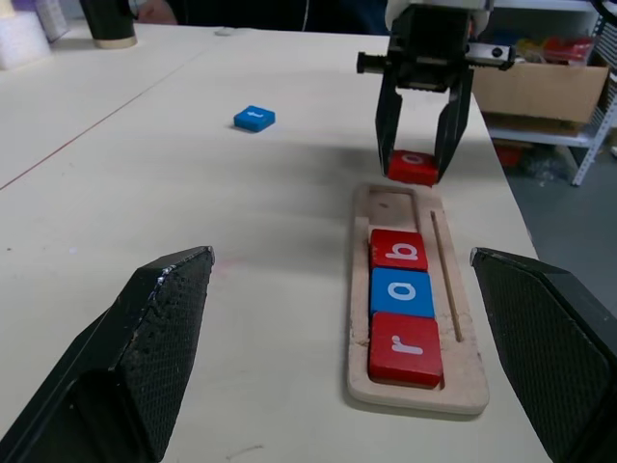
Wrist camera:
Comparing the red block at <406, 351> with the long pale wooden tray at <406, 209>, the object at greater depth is the long pale wooden tray.
